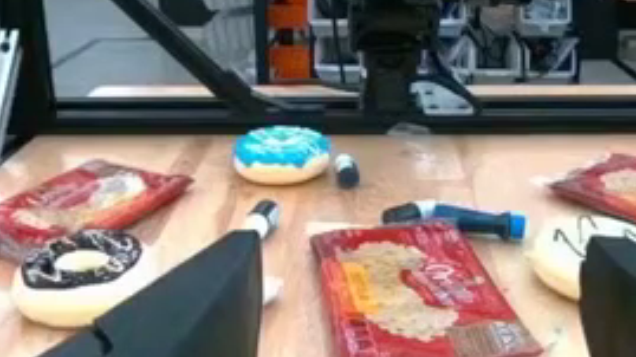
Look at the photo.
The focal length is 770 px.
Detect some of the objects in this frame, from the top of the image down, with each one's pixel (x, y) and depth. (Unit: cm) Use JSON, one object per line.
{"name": "orange object", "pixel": [287, 62], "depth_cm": 277.3}
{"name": "blue frosted donut", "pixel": [277, 154], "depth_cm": 63.7}
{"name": "white frosted donut", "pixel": [79, 277], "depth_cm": 44.2}

